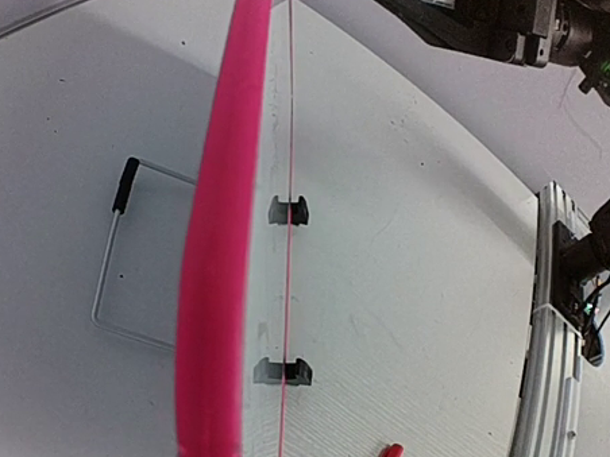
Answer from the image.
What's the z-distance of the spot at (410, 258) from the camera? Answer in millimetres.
498 millimetres

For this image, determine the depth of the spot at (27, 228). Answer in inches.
12.1 inches

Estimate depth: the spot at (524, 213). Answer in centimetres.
70.4 centimetres

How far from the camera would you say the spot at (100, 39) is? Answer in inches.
18.1 inches

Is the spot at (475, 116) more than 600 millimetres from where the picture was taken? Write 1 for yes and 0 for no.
1

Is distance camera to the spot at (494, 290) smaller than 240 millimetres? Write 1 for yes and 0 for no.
0

